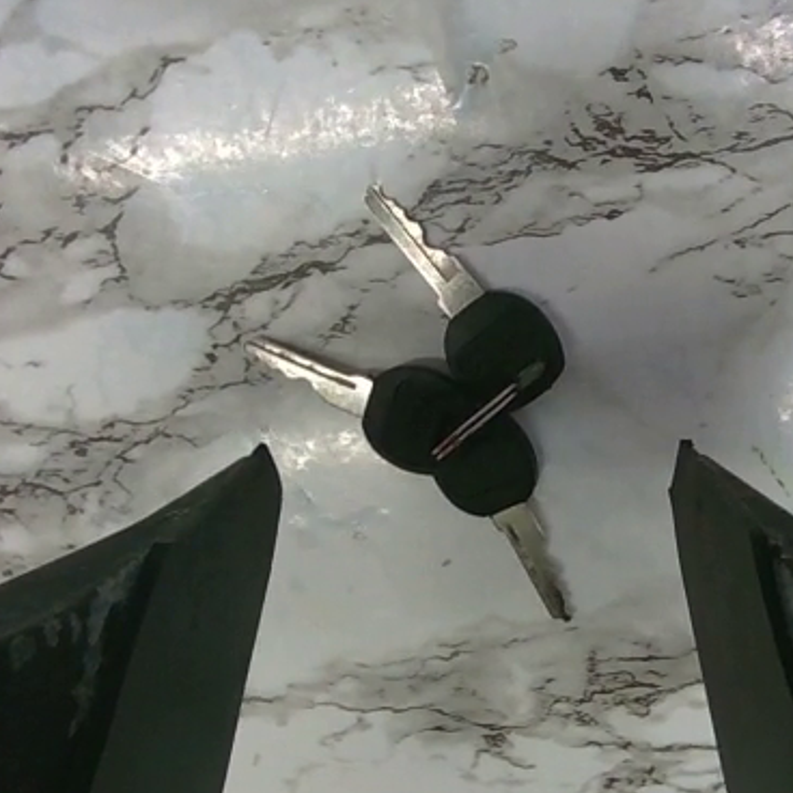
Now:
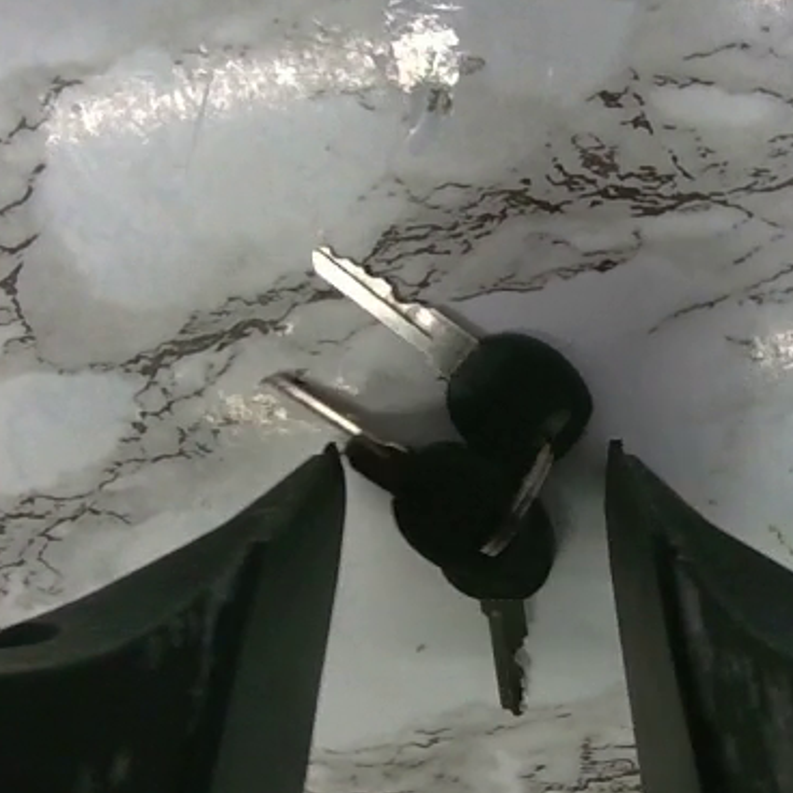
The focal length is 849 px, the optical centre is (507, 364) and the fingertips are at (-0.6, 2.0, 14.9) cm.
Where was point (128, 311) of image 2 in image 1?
[209, 254]
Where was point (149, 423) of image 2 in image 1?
[220, 354]
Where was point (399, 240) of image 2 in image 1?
[441, 192]
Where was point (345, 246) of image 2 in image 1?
[397, 197]
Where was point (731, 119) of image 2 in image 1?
[717, 91]
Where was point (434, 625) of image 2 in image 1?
[458, 542]
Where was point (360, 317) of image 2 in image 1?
[404, 260]
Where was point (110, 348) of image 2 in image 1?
[192, 286]
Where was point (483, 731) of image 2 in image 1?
[500, 644]
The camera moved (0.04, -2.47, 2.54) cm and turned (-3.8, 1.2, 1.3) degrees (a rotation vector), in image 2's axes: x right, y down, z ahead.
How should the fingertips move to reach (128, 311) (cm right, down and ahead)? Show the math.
Same point in image 1: (209, 254)
Lens distortion: small
With the camera's turn undone = (209, 254) rotated by (3.8, -1.2, -1.3) degrees = (182, 202)
Shift in y = 202 - 311 = -109 px
Pixels from centre = 202 - 364 = -162 px
Depth = (focal length * move down - pixels from centre * move ahead) / shift = (849 * (-2.47) - (-162) * 2.54) / (-109) = (-2097.03 - (-411.48)) / (-109) = -1685.55 / (-109) = 15.5 cm
Right of the camera = (x - centre x) * depth / focal length = (128 - 507) * 15.5 / 849 = -6.9 cm
Down from the camera = (y - centre y) * depth / focal length = (311 - 364) * 15.5 / 849 = -1.0 cm
From the fingertips = (right, down, depth) - fingertips = (-6.9, -1.0, 15.5) - (-0.6, 2.0, 14.9) = (-6.3, -3.0, 0.6) cm
Between the fingers? no
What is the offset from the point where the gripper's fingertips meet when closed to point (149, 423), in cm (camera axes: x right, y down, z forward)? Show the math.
Same point in image 1: (220, 354)
Lens distortion: small
With the camera's turn undone = (220, 354) rotated by (3.8, -1.2, -1.3) degrees = (198, 304)
Shift in y = 304 - 423 = -119 px
Pixels from centre = 304 - 364 = -60 px
Depth = (focal length * move down - pixels from centre * move ahead) / shift = (849 * (-2.47) - (-60) * 2.54) / (-119) = (-2097.03 - (-152.4)) / (-119) = -1944.63 / (-119) = 16.3 cm
Right of the camera = (x - centre x) * depth / focal length = (149 - 507) * 16.3 / 849 = -6.9 cm
Down from the camera = (y - centre y) * depth / focal length = (423 - 364) * 16.3 / 849 = 1.1 cm
From the fingertips = (right, down, depth) - fingertips = (-6.9, 1.1, 16.3) - (-0.6, 2.0, 14.9) = (-6.3, -0.9, 1.4) cm
Between the fingers? no
